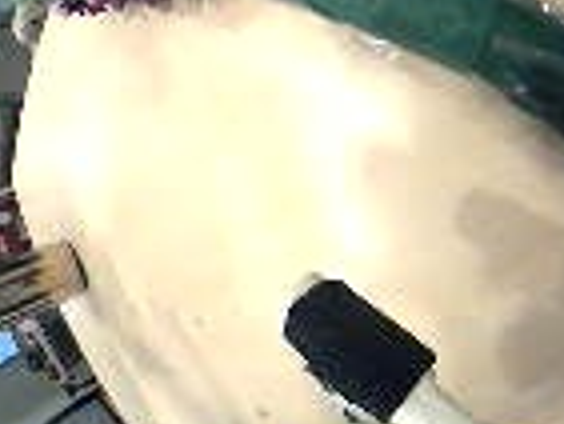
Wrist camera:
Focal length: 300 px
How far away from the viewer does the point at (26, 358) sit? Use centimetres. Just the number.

146.2

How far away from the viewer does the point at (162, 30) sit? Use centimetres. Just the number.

20.1

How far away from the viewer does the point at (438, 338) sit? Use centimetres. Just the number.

16.0

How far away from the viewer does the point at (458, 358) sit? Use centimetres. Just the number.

15.6

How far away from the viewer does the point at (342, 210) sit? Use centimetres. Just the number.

16.9

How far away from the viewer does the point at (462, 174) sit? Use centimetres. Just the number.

13.0

